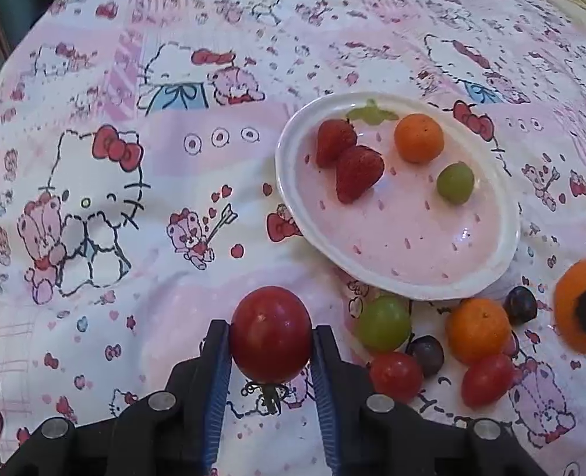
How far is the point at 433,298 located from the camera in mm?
203

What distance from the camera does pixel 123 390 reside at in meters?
0.16

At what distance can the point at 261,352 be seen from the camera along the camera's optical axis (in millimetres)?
109

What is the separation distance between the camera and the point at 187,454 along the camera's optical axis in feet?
0.21

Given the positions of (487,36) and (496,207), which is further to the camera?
(487,36)

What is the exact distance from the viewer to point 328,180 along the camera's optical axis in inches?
10.77

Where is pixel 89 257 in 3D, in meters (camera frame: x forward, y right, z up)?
(0.212, -0.136, -0.013)

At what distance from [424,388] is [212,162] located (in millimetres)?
212

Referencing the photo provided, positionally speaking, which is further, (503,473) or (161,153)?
(161,153)

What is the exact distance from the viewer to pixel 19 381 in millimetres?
138

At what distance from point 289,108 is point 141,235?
15.8 centimetres

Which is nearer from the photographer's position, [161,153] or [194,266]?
[194,266]

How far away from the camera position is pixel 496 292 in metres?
0.23

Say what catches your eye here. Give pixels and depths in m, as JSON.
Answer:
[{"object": "green grape", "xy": [455, 183], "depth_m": 0.261}, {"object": "red tomato", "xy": [271, 335], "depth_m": 0.110}, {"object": "patterned bedspread", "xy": [92, 197], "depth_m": 0.218}, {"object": "pink plate", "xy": [471, 272], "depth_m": 0.229}]

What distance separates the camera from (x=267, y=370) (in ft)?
0.36

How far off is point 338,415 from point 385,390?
0.12 m

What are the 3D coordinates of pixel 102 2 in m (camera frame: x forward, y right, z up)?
(0.318, -0.224, 0.288)

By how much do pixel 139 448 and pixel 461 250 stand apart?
0.26 metres
